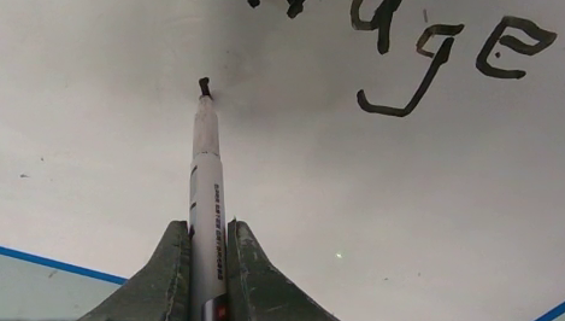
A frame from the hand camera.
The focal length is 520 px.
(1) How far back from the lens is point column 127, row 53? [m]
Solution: about 0.161 metres
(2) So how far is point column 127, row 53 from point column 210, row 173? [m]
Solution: about 0.049 metres
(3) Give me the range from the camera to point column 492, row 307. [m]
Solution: about 0.257 metres
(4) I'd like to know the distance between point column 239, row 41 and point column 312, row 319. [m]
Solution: about 0.100 metres
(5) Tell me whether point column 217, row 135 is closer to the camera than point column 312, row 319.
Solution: nope
